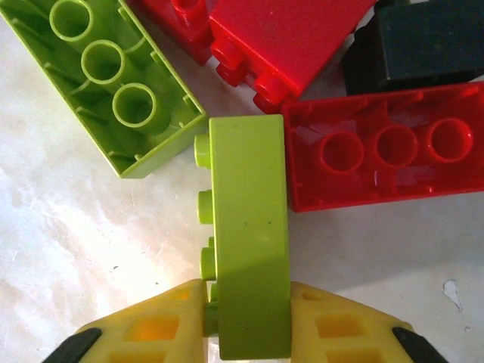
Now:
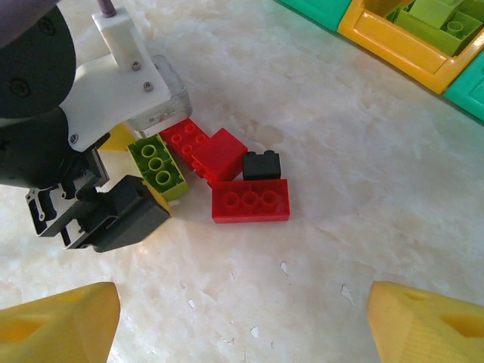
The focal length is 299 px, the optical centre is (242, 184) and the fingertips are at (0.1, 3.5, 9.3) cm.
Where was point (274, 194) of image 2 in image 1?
[464, 130]
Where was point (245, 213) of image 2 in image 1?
[385, 192]
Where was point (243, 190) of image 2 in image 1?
[374, 121]
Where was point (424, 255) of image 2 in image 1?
out of view
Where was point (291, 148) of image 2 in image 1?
out of view
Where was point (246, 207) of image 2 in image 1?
[386, 173]
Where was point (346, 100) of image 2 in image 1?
out of view
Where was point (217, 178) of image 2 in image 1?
[302, 90]
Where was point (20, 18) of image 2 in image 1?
out of view
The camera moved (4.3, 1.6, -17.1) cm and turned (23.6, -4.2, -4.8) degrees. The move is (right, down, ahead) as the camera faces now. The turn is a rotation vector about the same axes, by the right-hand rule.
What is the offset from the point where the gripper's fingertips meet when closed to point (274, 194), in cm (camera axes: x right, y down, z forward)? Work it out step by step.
Match in image 1: (464, 130)
Lens distortion: small
Without the rotation = (464, 130) rotated by (-23.6, 4.2, 4.8) degrees = (505, 277)
Shift in x = 505 − 274 = 231 px
Pixels from centre = 505 − 242 = 263 px
Depth = (focal length × move right − pixels from centre × move ahead) / shift = (299 × 4.3 − 263 × (-17.1)) / 231 = (1285.7 − (-4497.3)) / 231 = 5783 / 231 = 25.0 cm
Right of the camera = (x − centre x) × depth / focal length = (274 − 242) × 25.0 / 299 = 2.7 cm
Down from the camera = (y − centre y) × depth / focal length = (194 − 184) × 25.0 / 299 = 0.8 cm
Offset = (right, down, depth) − fingertips = (2.7, 0.8, 25.0) − (0.1, 3.5, 9.3) = (2.6, -2.7, 15.7) cm
Between the fingers? no
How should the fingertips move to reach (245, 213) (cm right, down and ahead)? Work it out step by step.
Match in image 1: (385, 192)
Lens distortion: small
Without the rotation = (385, 192) rotated by (-23.6, 4.2, 4.8) degrees = (425, 343)
Shift in x = 425 − 245 = 180 px
Pixels from centre = 425 − 242 = 183 px
Depth = (focal length × move right − pixels from centre × move ahead) / shift = (299 × 4.3 − 183 × (-17.1)) / 180 = (1285.7 − (-3129.3)) / 180 = 4415 / 180 = 24.5 cm
Right of the camera = (x − centre x) × depth / focal length = (245 − 242) × 24.5 / 299 = 0.2 cm
Down from the camera = (y − centre y) × depth / focal length = (213 − 184) × 24.5 / 299 = 2.4 cm
Offset = (right, down, depth) − fingertips = (0.2, 2.4, 24.5) − (0.1, 3.5, 9.3) = (0.1, -1.1, 15.2) cm
Between the fingers? no
